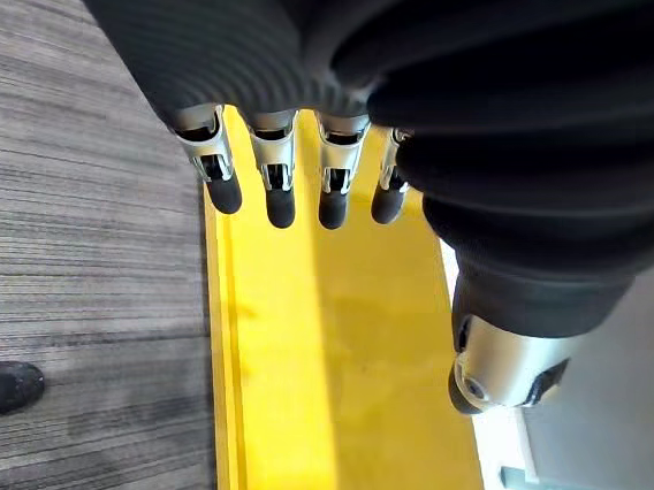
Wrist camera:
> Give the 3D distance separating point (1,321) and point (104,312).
I get 11.8 centimeters.
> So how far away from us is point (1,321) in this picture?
Depth: 50.0 centimeters.
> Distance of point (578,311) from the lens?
Somewhere near 6.5 centimeters.
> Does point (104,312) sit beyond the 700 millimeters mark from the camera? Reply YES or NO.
NO.
